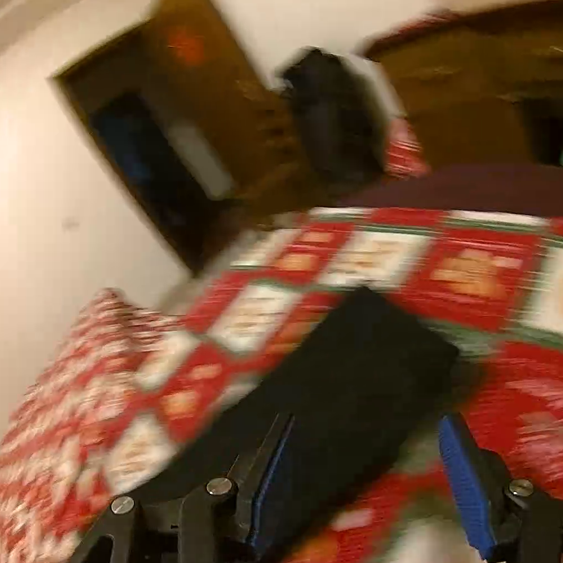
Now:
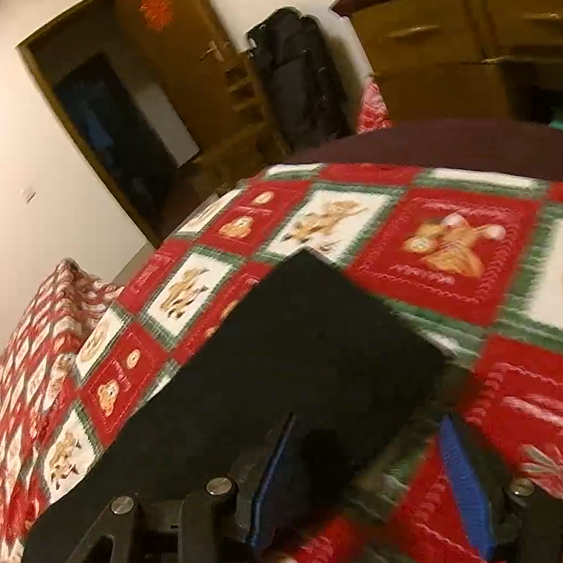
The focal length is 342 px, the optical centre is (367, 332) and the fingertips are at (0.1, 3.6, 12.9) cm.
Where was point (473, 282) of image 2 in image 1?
[487, 301]
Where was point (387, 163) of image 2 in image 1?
[417, 208]
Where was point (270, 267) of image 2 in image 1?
[324, 295]
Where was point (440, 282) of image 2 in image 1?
[461, 302]
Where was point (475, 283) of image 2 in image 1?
[488, 301]
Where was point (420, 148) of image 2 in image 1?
[444, 194]
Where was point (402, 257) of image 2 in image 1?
[432, 283]
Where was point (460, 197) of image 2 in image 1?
[477, 234]
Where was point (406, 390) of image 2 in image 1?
[428, 383]
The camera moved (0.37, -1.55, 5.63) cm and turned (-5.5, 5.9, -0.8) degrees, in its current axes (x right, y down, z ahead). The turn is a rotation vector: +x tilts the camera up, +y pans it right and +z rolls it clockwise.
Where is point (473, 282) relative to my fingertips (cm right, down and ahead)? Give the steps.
Match in image 1: (487, 301)
Lens distortion: too large to triangulate
Estimated depth ≈ 17.3 cm
Right of the camera ≈ 5.6 cm
Down from the camera ≈ -2.6 cm
Offset = (right, down, depth) − fingertips = (5.6, -2.6, 17.3) − (0.1, 3.6, 12.9) = (5.5, -6.2, 4.4) cm
If I closed now, would that point be between the fingertips? no
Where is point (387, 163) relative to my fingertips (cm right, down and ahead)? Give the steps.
Match in image 1: (417, 208)
Lens distortion: too large to triangulate
Estimated depth ≈ 27.9 cm
Right of the camera ≈ 1.8 cm
Down from the camera ≈ -15.0 cm
Offset = (right, down, depth) − fingertips = (1.8, -15.0, 27.9) − (0.1, 3.6, 12.9) = (1.7, -18.6, 15.0) cm
If I closed now, would that point be between the fingertips? no
